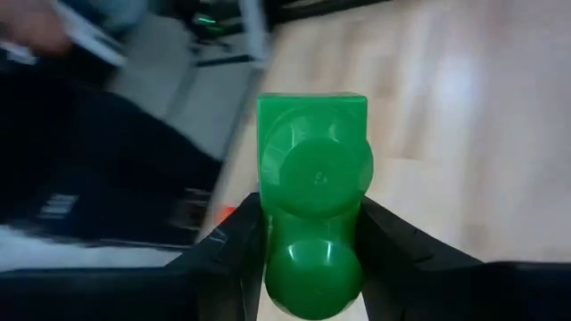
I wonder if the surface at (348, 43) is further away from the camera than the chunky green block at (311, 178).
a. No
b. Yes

b.

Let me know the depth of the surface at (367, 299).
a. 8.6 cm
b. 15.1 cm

a.

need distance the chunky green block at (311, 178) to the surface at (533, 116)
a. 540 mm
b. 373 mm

b.

